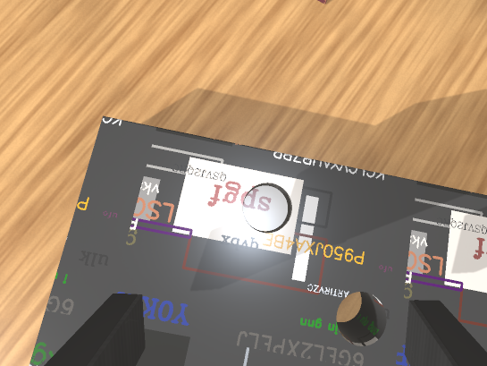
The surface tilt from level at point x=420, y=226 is 0°.
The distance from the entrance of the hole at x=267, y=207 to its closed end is 0.6 inches.
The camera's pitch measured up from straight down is 5°.
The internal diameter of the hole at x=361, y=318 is 0.8 inches.
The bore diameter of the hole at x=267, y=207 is 0.8 inches.
